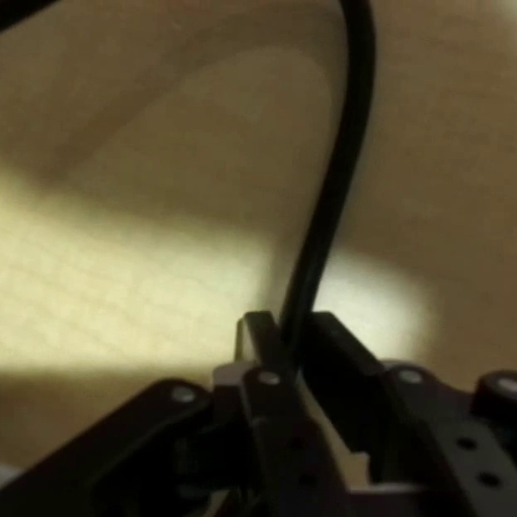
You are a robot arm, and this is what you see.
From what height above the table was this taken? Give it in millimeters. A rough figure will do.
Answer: 179 millimeters
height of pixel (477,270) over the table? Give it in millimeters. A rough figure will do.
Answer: 0 millimeters
